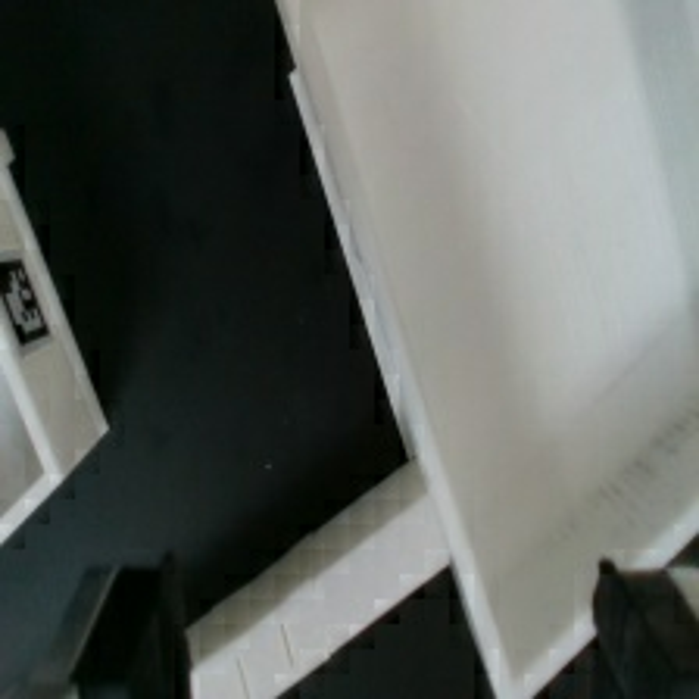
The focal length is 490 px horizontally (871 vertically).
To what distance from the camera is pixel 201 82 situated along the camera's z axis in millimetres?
215

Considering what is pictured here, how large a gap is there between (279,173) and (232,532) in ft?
0.32

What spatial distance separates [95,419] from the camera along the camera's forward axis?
0.22 meters

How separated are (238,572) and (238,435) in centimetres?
3.8

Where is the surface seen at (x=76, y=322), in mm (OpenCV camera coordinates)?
(-123, -5, 219)

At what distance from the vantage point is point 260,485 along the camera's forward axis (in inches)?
9.16

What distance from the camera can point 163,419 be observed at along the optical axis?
0.23 meters

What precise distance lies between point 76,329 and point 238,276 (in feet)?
0.24

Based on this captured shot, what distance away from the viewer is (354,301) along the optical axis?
22.9 centimetres

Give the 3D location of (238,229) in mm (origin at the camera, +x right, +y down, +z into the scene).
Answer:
(-52, -29, 222)

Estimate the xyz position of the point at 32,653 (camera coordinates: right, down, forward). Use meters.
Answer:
(-0.150, 0.082, 0.230)

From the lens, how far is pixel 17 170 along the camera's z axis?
21.2cm

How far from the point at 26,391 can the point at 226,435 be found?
79mm

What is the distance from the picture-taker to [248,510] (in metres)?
0.23

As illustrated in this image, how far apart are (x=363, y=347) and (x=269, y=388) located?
0.04m

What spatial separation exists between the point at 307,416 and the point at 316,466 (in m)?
0.01

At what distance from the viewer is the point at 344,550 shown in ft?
0.70

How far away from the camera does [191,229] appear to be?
0.22m
